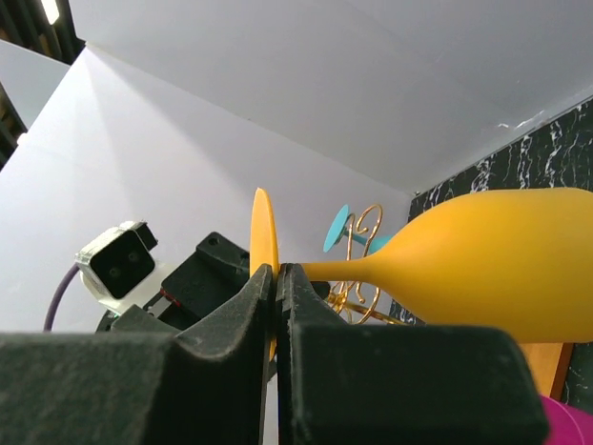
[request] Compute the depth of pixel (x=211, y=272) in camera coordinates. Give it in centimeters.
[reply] Looks like 28.8 cm.
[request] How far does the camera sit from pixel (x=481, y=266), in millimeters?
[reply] That's 157 mm.
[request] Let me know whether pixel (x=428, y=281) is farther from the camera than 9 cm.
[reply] Yep.
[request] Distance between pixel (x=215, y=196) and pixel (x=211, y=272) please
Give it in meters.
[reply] roughly 0.647 m
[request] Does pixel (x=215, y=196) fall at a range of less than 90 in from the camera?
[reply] Yep.
